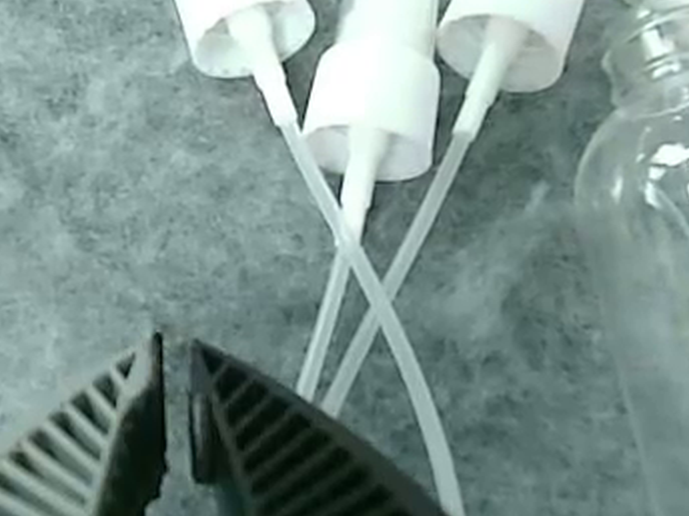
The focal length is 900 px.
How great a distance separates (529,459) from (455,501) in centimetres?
1.4

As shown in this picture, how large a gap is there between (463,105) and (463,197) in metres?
0.02

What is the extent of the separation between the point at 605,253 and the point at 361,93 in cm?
4.9

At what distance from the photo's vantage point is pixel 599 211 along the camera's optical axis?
15.6cm

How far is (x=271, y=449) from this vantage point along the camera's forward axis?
0.342 feet

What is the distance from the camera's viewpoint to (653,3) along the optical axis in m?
0.16

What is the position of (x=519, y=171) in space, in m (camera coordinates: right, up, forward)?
(0.030, 0.015, 0.159)

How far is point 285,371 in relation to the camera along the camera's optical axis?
14.6 cm

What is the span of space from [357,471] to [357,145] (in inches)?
2.38

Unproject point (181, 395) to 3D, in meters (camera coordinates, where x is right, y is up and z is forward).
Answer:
(-0.026, -0.022, 0.144)

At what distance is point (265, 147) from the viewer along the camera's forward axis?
0.16 m

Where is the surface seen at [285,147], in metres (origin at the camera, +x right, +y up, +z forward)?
(-0.010, 0.019, 0.157)

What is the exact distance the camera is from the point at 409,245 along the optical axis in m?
0.15

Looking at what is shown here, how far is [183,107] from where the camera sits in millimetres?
158

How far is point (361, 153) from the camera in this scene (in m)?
0.14

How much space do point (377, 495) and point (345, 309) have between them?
0.188 feet

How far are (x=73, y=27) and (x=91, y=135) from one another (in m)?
0.02

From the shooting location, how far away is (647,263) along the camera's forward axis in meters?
0.15
